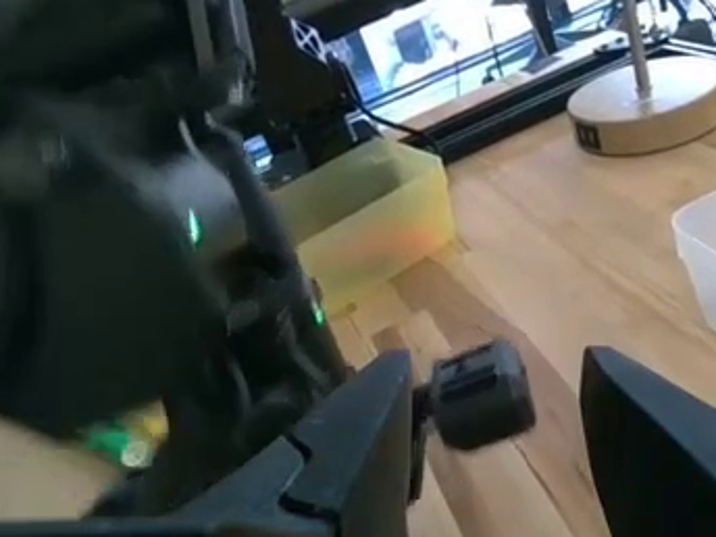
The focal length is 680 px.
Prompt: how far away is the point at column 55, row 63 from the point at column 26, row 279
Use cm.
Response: 9.0cm

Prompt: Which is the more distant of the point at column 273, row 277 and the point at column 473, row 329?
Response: the point at column 473, row 329

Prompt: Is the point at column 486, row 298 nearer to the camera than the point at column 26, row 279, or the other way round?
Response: the point at column 26, row 279

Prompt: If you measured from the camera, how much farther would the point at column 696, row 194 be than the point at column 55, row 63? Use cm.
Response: 24.4cm

